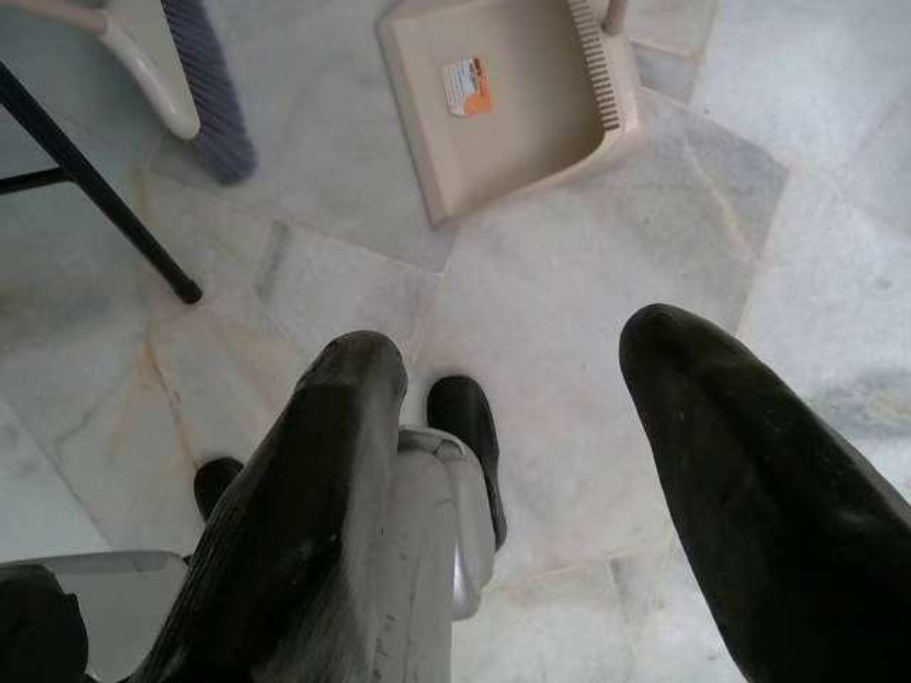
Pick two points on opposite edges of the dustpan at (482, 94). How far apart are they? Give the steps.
Actual size ≈ 24.7 cm
Opposite edges: (401, 118), (632, 52)
Apparent size = √((632 − 401)² + (118 − 52)²) = 240 px
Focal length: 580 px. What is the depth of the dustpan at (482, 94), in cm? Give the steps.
Distance = focal length × actual size / apparent size = 580 × 24.7 / 240 = 59.7 cm
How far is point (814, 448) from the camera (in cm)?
6.0
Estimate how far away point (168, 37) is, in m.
0.57
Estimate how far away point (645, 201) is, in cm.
62.5
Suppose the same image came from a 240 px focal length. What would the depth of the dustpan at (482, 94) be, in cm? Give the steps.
Distance = focal length × actual size / apparent size = 240 × 24.7 / 240 = 24.7 cm
